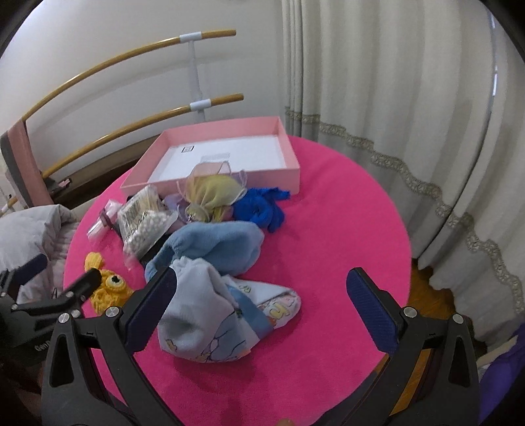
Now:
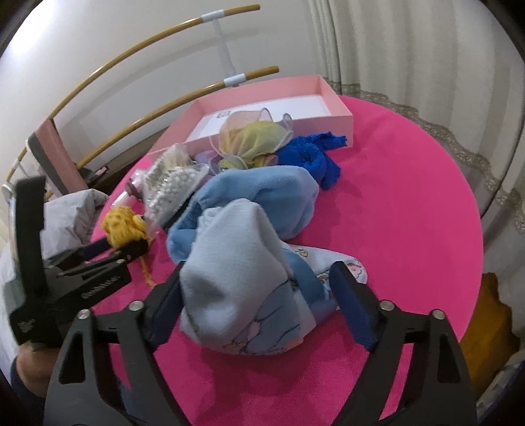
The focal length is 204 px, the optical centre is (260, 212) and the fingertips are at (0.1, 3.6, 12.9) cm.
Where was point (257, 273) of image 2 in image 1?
[213, 310]
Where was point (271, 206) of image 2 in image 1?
[226, 252]
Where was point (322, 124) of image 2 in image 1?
[272, 176]
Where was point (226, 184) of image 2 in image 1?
[193, 238]
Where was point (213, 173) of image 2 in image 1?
[181, 219]
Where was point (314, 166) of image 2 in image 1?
[262, 218]
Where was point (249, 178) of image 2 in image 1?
[211, 234]
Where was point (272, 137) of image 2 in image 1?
[229, 193]
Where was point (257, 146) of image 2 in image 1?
[216, 199]
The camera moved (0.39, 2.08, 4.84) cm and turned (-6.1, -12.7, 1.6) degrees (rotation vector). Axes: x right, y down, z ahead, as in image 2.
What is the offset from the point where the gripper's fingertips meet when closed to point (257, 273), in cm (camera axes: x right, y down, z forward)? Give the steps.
Match in image 1: (213, 310)
Lens distortion: too large to triangulate
Depth by eye ~ 8.9 cm
Right of the camera = (x - centre x) * depth / focal length = (257 - 260) * 8.9 / 204 = -0.1 cm
Down from the camera = (y - centre y) * depth / focal length = (273 - 212) * 8.9 / 204 = 2.7 cm
From the fingertips = (right, down, depth) - fingertips = (-0.1, 2.7, 8.9) - (0.1, 3.6, 12.9) = (-0.2, -0.9, -4.0) cm
If I closed now, would that point be between the fingertips? no
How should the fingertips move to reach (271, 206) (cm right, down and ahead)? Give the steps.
Match in image 1: (226, 252)
Lens distortion: small
Corrected for the turn = (226, 252) rotated by (6.1, 12.7, -1.6) degrees = (273, 230)
Shift in y = 230 - 206 = 24 px
Pixels from centre = 230 - 212 = 18 px
Depth = (focal length * move down - pixels from centre * move ahead) / shift = (204 * 2.08 - 18 * 4.84) / 24 = (424.32 - 87.12) / 24 = 337.2 / 24 = 14.0 cm
Right of the camera = (x - centre x) * depth / focal length = (271 - 260) * 14.0 / 204 = 0.8 cm
Down from the camera = (y - centre y) * depth / focal length = (206 - 212) * 14.0 / 204 = -0.4 cm
From the fingertips = (right, down, depth) - fingertips = (0.8, -0.4, 14.0) - (0.1, 3.6, 12.9) = (0.7, -4.0, 1.1) cm
If I closed now, would that point be between the fingertips? no
